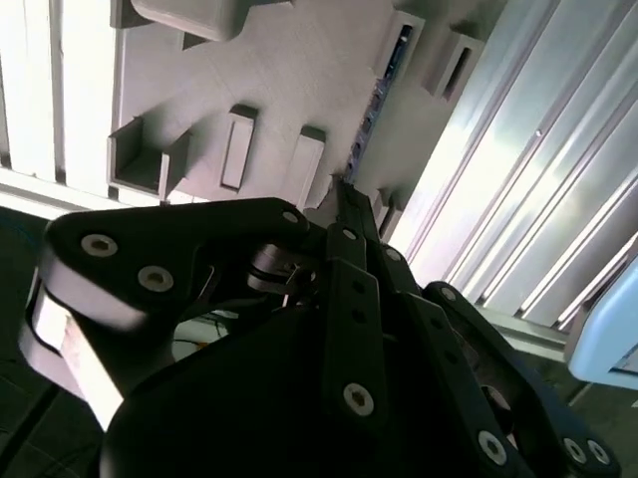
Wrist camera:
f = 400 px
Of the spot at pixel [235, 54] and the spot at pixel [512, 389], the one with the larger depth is the spot at pixel [235, 54].
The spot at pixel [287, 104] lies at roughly 0.255 metres from the camera.
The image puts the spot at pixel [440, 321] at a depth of 0.098 metres.
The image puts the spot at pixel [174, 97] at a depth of 0.255 metres.
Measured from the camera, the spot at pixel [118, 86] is 0.259 metres away.
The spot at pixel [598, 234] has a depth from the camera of 0.305 metres.
